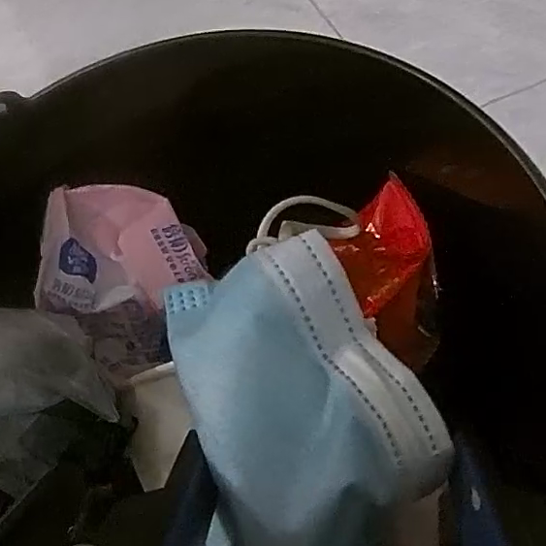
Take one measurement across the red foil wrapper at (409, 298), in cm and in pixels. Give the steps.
Real span ≈ 5.6 cm
Endpoints: (365, 206), (434, 350)
Span in the image = √((434 - 365)² + (350 - 206)²) = 160 px
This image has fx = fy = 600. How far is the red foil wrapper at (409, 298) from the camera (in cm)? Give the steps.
Distance = focal length × real span / span in the image = 600 × 5.6 / 160 = 21.0 cm
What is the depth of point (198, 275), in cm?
19.6
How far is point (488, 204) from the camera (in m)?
0.161
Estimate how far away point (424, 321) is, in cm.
20.7
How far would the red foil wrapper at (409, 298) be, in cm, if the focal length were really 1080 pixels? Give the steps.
Distance = focal length × real span / span in the image = 1080 × 5.6 / 160 = 37.8 cm
